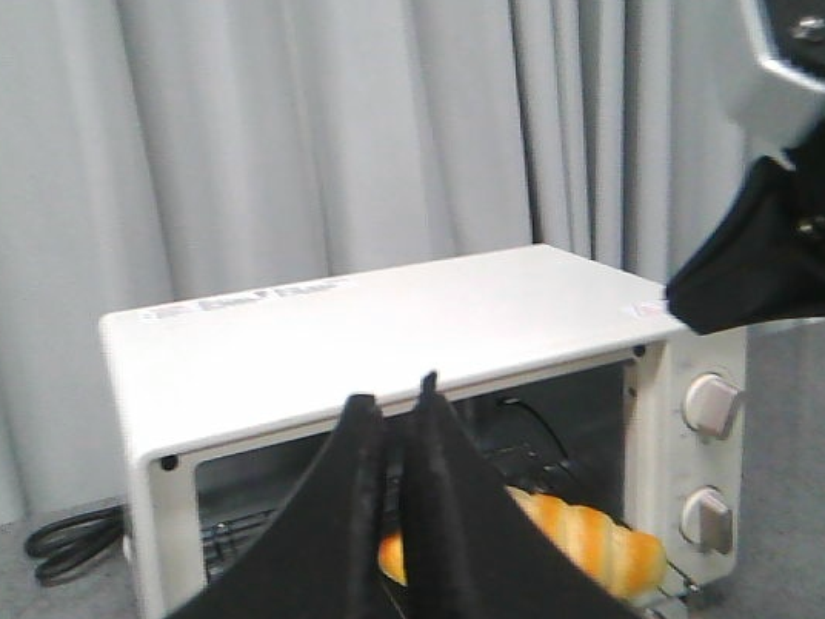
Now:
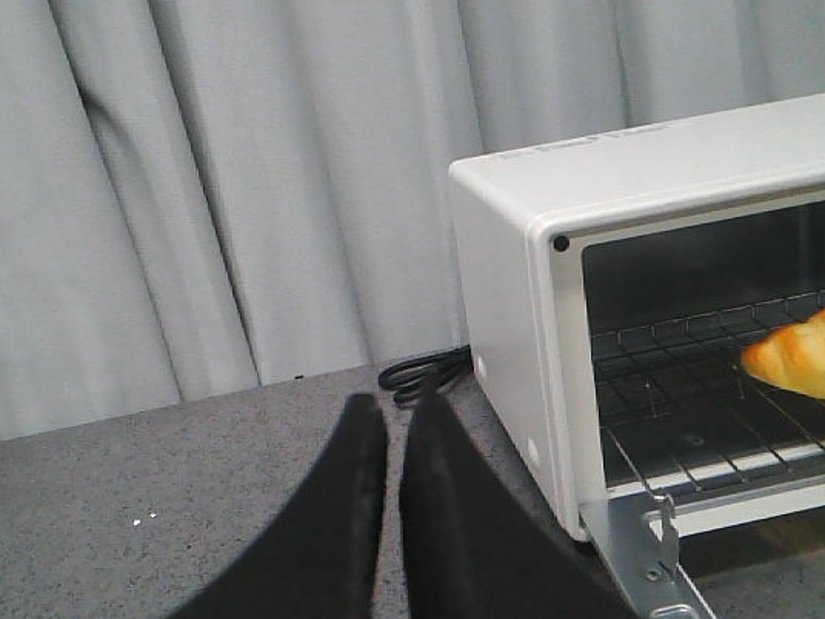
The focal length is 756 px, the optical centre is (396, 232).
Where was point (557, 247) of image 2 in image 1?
[165, 466]
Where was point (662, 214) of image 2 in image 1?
[281, 427]
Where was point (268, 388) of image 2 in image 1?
out of view
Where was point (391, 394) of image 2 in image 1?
[36, 566]
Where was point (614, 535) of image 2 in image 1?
out of view
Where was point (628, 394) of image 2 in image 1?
hidden
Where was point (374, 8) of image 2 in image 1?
[47, 121]
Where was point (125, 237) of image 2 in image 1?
out of view
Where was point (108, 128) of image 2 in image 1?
out of view
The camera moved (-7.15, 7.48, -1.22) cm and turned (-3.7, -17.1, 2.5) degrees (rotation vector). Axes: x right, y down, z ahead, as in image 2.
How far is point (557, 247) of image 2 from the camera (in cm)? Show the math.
Match in image 1: (165, 466)
Lens distortion: small
Corrected for the turn = (165, 466) rotated by (3.7, 17.1, -2.5) degrees = (408, 409)
Parallax in y = 409 - 247 = 162 px
Pixels from centre = 409 - 232 = 177 px
Depth = (focal length · move down - pixels from centre · move ahead) / parallax = (756 · 7.48 - 177 · (-1.22)) / 162 = (5654.88 - (-215.94)) / 162 = 5870.82 / 162 = 36.2 cm
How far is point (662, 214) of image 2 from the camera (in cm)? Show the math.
Match in image 1: (281, 427)
Lens distortion: small
Corrected for the turn = (281, 427) rotated by (3.7, 17.1, -2.5) degrees = (516, 375)
Parallax in y = 375 - 214 = 161 px
Pixels from centre = 375 - 232 = 143 px
Depth = (focal length · move down - pixels from centre · move ahead) / parallax = (756 · 7.48 - 143 · (-1.22)) / 161 = (5654.88 - (-174.46)) / 161 = 5829.34 / 161 = 36.2 cm
